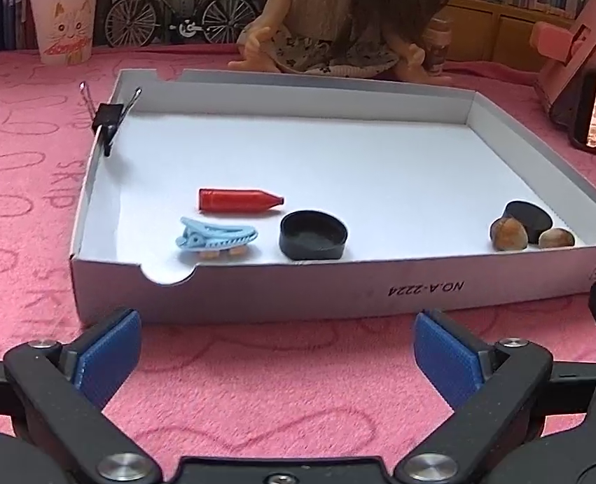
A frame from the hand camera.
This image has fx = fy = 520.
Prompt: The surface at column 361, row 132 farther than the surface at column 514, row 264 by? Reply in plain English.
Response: About 16.5 cm.

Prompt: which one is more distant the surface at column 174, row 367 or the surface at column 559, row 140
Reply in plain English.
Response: The surface at column 559, row 140.

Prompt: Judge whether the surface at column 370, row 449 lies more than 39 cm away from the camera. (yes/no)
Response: No

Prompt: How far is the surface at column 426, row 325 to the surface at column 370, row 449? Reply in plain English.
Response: About 7.2 cm apart.

